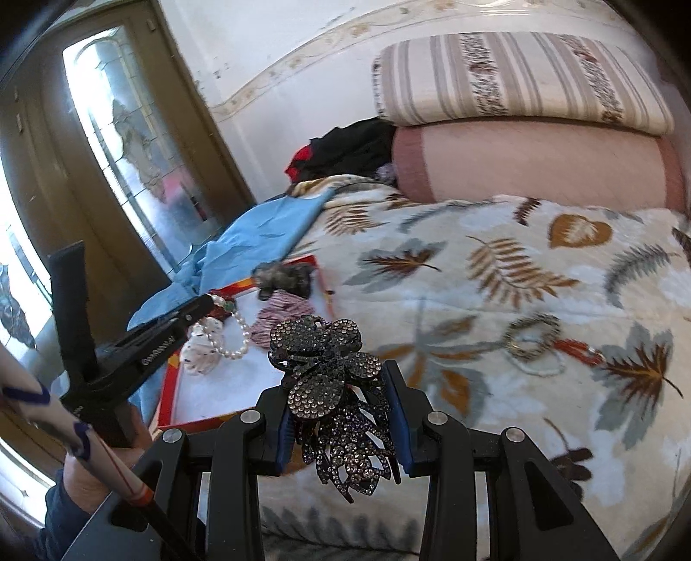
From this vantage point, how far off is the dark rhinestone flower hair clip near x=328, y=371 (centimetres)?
10.0cm.

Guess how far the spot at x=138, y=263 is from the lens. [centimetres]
84.4cm.

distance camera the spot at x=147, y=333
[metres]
0.152m.

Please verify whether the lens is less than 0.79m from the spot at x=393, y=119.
Yes.

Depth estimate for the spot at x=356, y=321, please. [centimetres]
34.1cm.

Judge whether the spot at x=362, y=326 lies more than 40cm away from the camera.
No.

